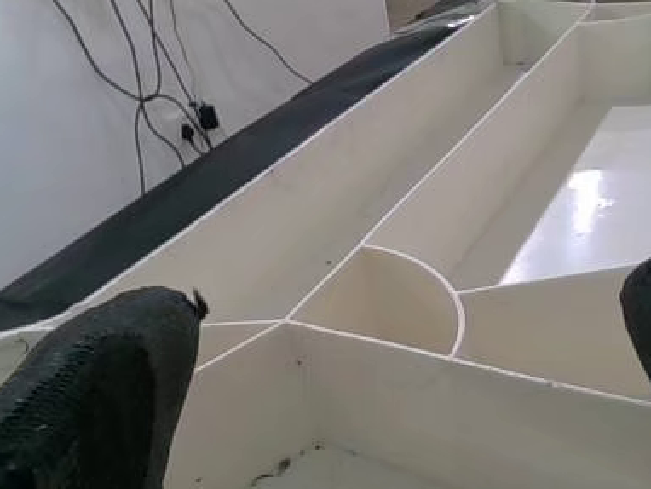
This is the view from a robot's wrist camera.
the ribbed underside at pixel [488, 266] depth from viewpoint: 19 cm
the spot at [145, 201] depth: 30 cm
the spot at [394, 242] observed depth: 18 cm
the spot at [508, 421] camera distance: 13 cm
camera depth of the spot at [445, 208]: 19 cm
